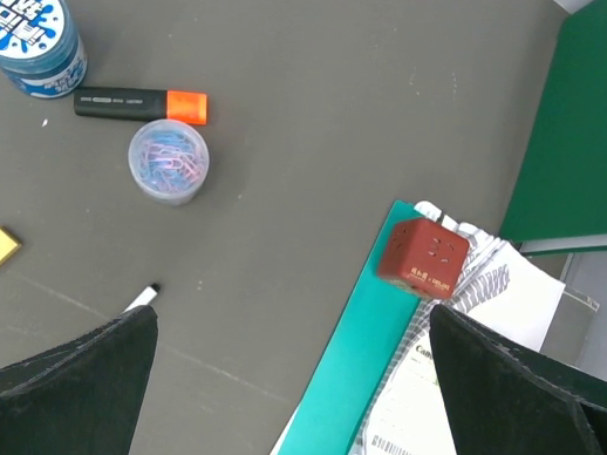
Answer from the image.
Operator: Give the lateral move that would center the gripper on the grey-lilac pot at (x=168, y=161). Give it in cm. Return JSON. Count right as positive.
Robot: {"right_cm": -9.8}
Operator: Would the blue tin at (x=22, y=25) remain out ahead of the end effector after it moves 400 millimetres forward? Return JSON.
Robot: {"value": false}
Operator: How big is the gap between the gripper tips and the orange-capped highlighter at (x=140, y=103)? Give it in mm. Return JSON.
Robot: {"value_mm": 299}
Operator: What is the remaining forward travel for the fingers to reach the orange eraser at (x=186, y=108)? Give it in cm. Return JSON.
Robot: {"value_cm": 26.1}
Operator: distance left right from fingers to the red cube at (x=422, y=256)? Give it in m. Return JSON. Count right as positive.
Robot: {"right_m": 0.106}
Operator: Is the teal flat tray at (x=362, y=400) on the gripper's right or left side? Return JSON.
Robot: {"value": "right"}
